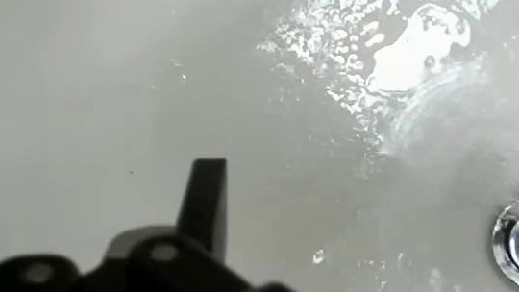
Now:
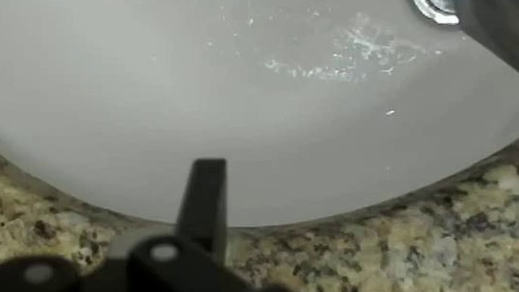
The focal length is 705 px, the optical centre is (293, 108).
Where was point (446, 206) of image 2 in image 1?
out of view
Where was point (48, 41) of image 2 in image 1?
hidden
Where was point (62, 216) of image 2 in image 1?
out of view
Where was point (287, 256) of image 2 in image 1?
out of view
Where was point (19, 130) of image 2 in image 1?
out of view
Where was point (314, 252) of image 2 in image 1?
out of view
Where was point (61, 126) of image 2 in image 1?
out of view
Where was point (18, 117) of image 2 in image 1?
out of view
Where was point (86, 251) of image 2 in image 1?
out of view
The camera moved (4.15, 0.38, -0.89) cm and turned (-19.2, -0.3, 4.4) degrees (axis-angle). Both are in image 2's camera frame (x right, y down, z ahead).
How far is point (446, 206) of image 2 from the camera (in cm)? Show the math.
In image 1: out of view, so can't triangulate
Estimated depth ≈ 28.2 cm
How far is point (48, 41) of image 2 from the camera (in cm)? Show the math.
In image 1: hidden, so can't triangulate
Estimated depth ≈ 34.2 cm
